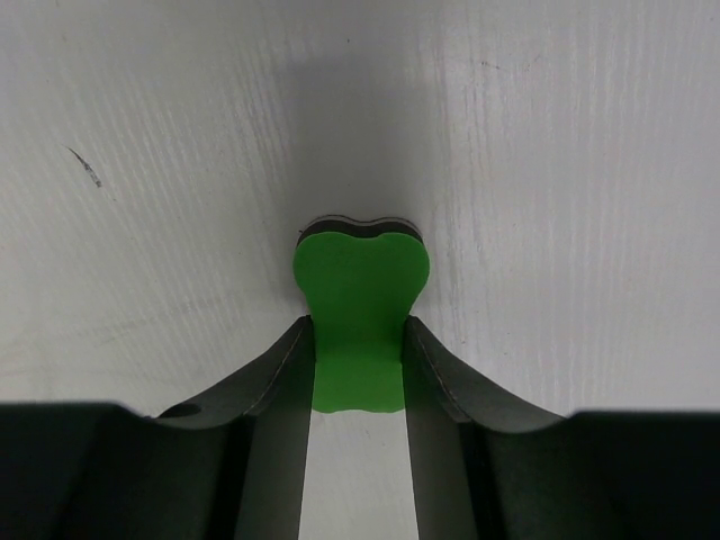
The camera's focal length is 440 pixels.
Input: the surface at column 61, row 299 or the small green eraser block @ column 360, row 281 nearer to camera
Reply in plain English.
Output: The small green eraser block @ column 360, row 281 is closer.
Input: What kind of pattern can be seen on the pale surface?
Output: Faint, thin streaky lines
Input: Is the surface at column 662, row 484 more than 7 centimetres from where the picture was taken?
Output: No
Input: Estimate how far the small green eraser block @ column 360, row 281 lies from the surface at column 245, row 290 in the physical scene. Reply in plain English.
Output: ~4.8 centimetres
Input: Which one is less deep in the scene, the surface at column 326, row 261 or the surface at column 245, row 290? Reply in plain English.
Output: The surface at column 326, row 261, it seems.
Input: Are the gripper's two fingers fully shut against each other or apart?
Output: The two fingers are apart.
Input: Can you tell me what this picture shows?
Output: A green block with curved sides and a dark underside sits between two black gripper fingers over a pale, streaked surface.
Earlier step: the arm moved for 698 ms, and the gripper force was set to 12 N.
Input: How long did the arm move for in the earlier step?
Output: The arm moved for 698 ms.
